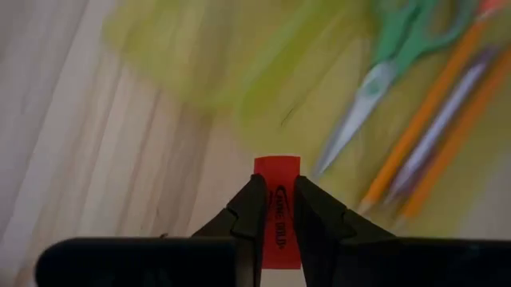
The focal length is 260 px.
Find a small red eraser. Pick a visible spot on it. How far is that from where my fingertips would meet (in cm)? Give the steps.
Where the fingertips would meet: pixel (281, 191), depth ≈ 11.0 cm
Small red eraser: pixel (278, 209), depth ≈ 10.5 cm
Forward = object depth − fingertip depth = 10.5 − 11.0 = -0.5 cm
Right of the fingertips ≈ -0.2 cm
Down from the fingertips ≈ 0.7 cm
Straight-line distance = √(forward² + right² + down²) = √((-0.5)² + (-0.2)² + 0.7²) = 0.9 cm
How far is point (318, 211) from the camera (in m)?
0.07
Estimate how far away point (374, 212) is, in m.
0.17
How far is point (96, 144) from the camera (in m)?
0.20
